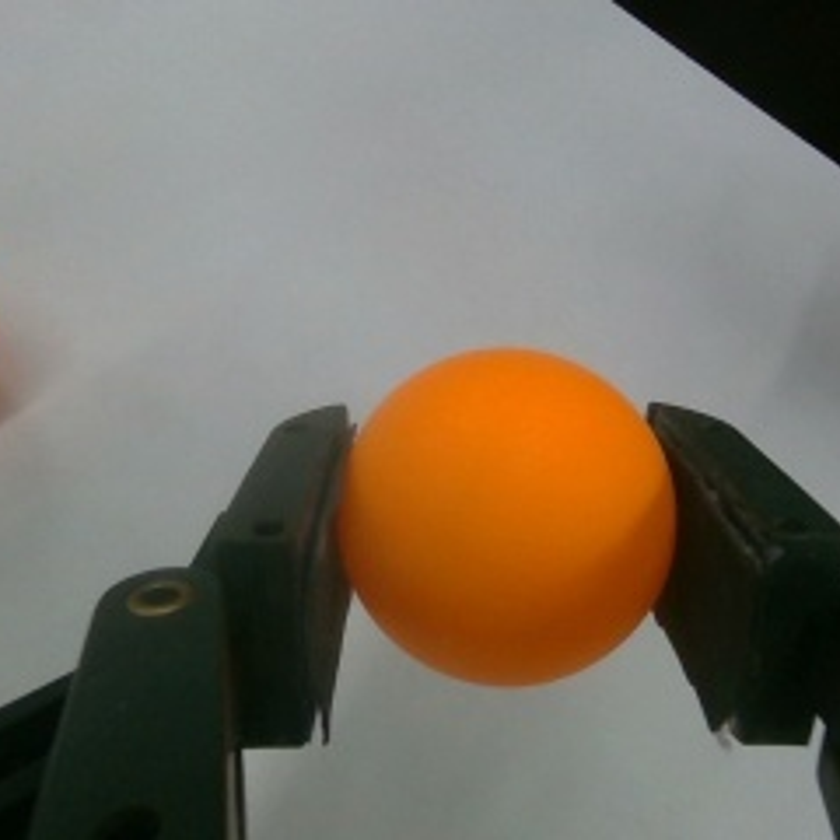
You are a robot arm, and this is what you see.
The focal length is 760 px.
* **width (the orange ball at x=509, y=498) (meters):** 0.035
